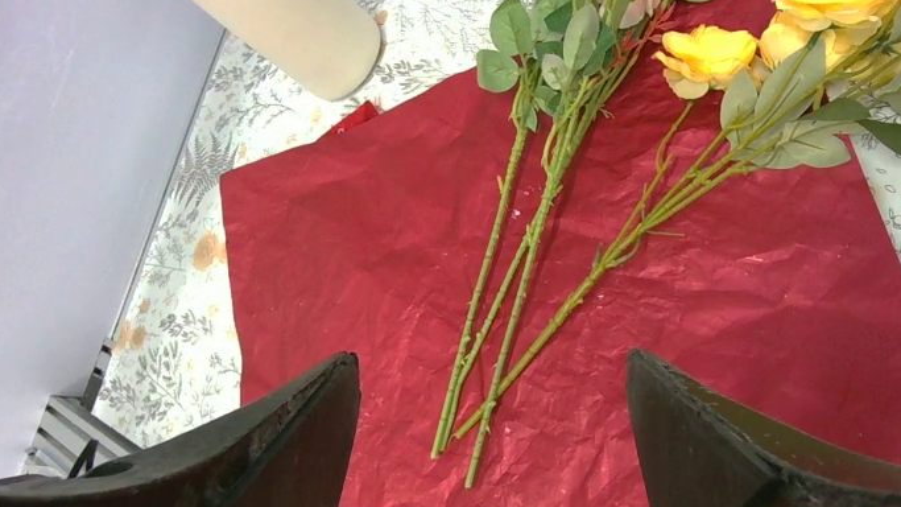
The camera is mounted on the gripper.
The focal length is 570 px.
(1) If the smooth cream tapered vase were moved to the other side of the big yellow rose seen at (705, 57), which way would it travel in the picture, left or right?
Solution: right
(2) Which sits closer to the frame's left border: the big yellow rose seen at (705, 57) or the smooth cream tapered vase?
Solution: the smooth cream tapered vase
(3) In a list sorted by decreasing x-coordinate, would an object exactly at the image centre come before or after the paper seen at (767, 299)?
Solution: after
